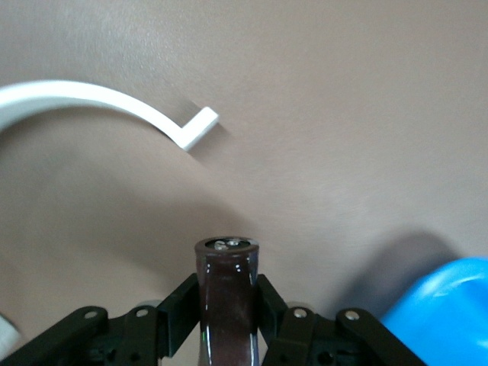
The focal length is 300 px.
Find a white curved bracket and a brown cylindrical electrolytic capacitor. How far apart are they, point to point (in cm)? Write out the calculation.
White curved bracket: at (24, 99), depth ≈ 14.1 cm
Brown cylindrical electrolytic capacitor: at (226, 259), depth ≈ 12.5 cm
Offset across the image ≈ 12.2 cm
Depth offset = 14.1 - 12.5 = 1.6 cm
Distance = √(offset across the image² + depth offset²) = √(12.2² + 1.6²) = 12.3 cm
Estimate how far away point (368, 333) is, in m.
0.095
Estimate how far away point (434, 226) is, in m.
0.198
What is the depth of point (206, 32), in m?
0.167
